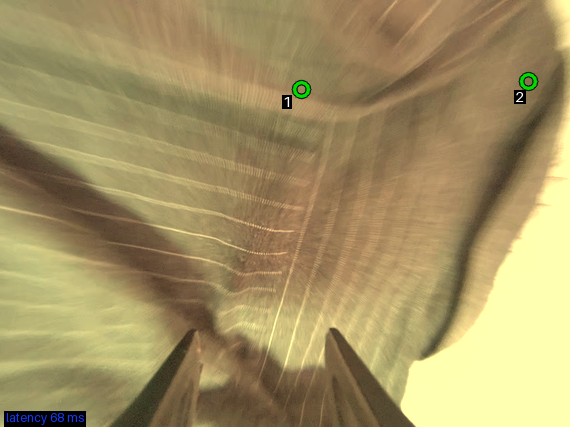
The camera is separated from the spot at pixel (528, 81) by 148 millimeters.
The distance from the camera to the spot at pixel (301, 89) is 116 millimeters.
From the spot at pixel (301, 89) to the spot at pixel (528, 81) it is 134 millimeters.
